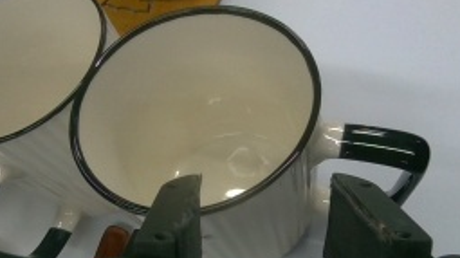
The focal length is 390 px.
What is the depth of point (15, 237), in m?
0.238
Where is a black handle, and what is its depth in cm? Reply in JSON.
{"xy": [388, 147], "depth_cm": 12.9}
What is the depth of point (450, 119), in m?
0.216
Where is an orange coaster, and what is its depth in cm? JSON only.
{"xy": [130, 8], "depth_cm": 29.9}
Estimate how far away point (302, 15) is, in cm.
26.7
